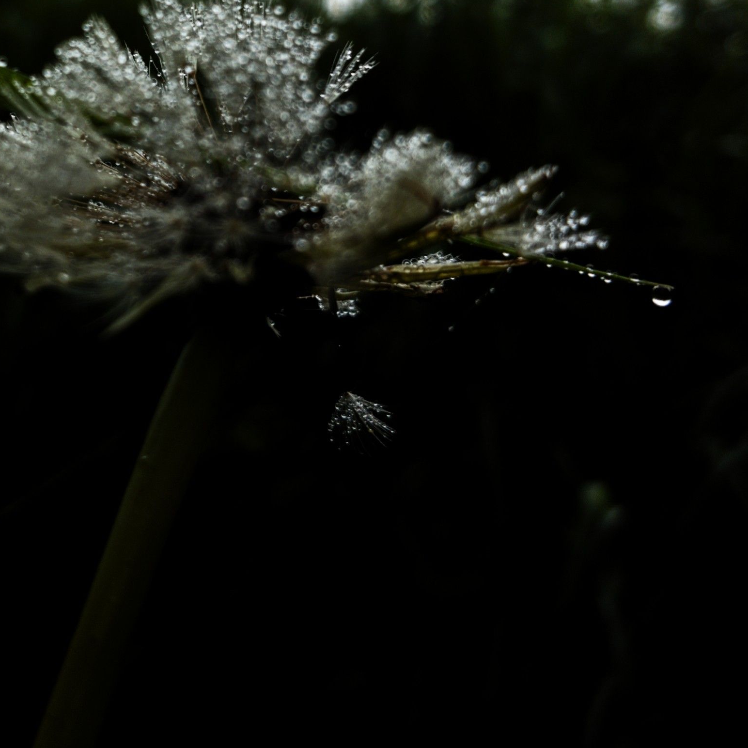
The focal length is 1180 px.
Need depth of the dandelion seed head from the camera.
A) 24.7 centimeters
B) 47.7 centimeters
C) 12.8 centimeters
D) 6.6 centimeters
D
In the actual world, the dandelion seed head at (215, 163) is how far from the blade of grass with dew at (560, 263) (cm)?
2.0 centimeters
I'd like the distance from the camera to the dandelion seed at (359, 423).
A) 28.1 centimeters
B) 14.8 centimeters
C) 53.0 centimeters
D) 7.9 centimeters
D
What depth would a depth sensor at the camera report for the blade of grass with dew at (560, 263)?
A) 4.0 centimeters
B) 6.7 centimeters
B
